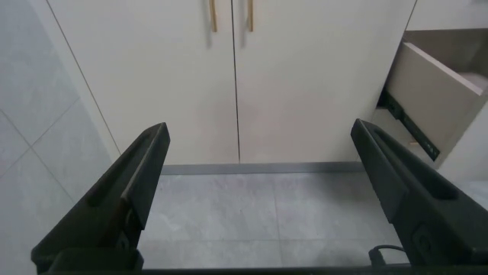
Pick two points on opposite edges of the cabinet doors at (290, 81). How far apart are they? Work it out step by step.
Physical size ≈ 41.4 cm
Edge pixels: (236, 81), (383, 81)
Size in pixels = 383 − 236 = 147 px
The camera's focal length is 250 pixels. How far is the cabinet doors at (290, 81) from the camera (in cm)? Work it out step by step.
Depth = focal length × physical size / size in pixels = 250 × 41.4 / 147 = 70.4 cm
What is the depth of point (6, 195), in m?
0.47
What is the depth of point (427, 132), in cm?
55.7
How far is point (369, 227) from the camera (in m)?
0.84
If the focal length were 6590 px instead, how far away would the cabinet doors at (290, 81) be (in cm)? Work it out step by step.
Depth = focal length × physical size / size in pixels = 6590 × 41.4 / 147 = 1856.0 cm
